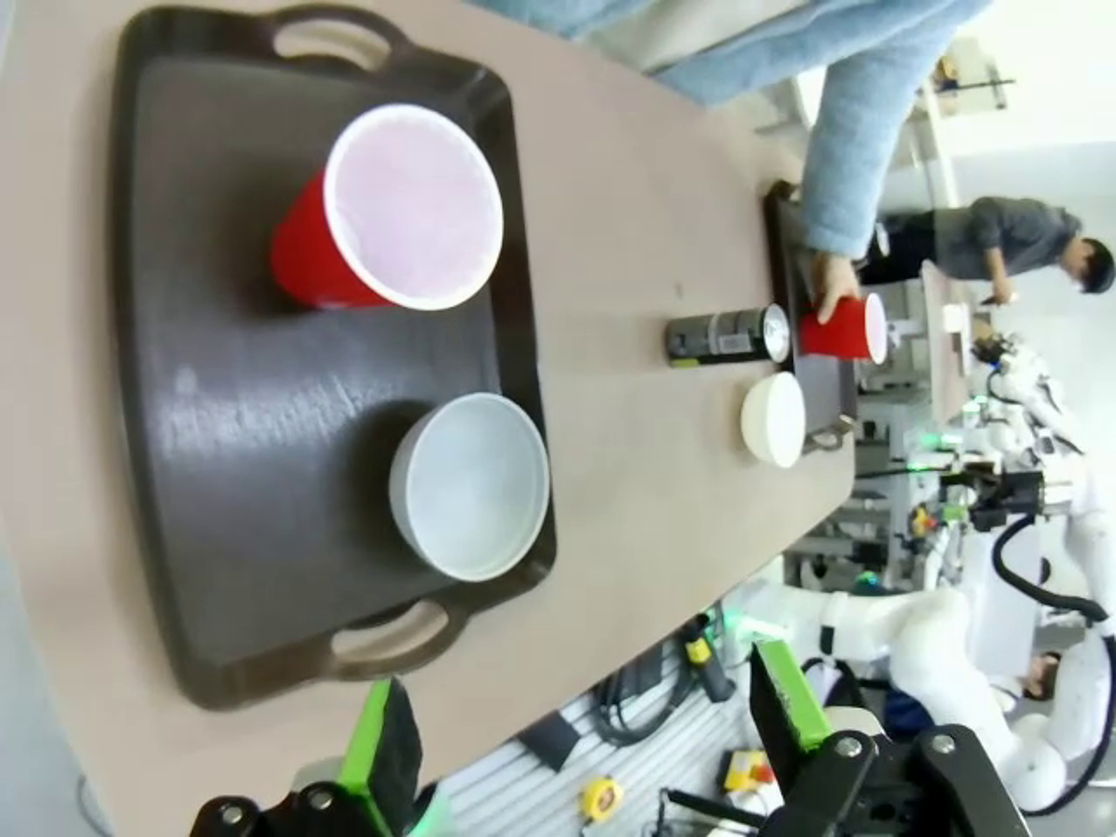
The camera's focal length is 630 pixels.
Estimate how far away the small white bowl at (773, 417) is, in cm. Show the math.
True size ~ 11.1 cm
Edge pixels: (773, 375), (773, 462)
Size in the image = 462 - 375 = 87 px
Depth = focal length * true size / size in the image = 630 * 11.1 / 87 = 80.4 cm
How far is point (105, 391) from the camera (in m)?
0.27
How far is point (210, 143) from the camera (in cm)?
29.6
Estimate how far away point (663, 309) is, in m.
0.65
